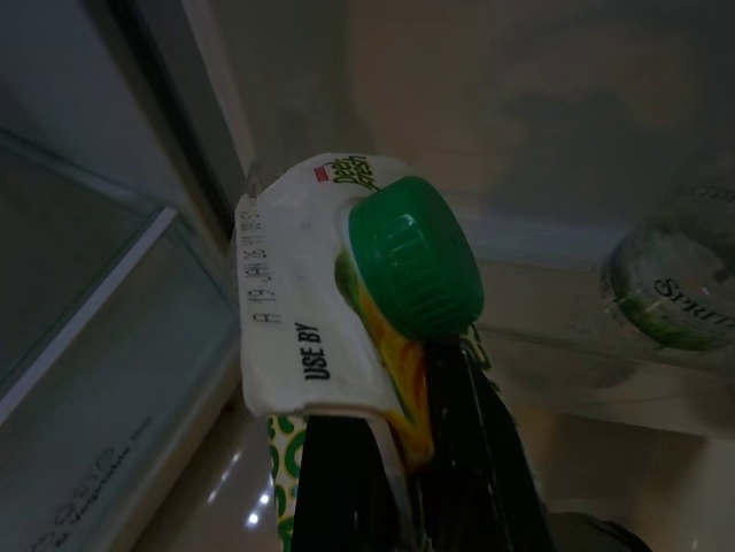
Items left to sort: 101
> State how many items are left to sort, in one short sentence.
There are 101 items left to sort.
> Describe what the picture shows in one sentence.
A black gripper holds a white carton with a green cap in front of an open fridge, with a clear bottle on a shelf at the right.
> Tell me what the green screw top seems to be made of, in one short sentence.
It seems to be made of plastic.
> At what distance from the camera does the juice carton near [333, 289] appear? (in mm)
68mm
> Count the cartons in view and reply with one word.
One
> Determine the distance from the surface at [419, 338] to the juice carton near [333, 289]. (in mm)
16mm
> the surface at [33, 377] further from lens than the surface at [322, 314]
Yes
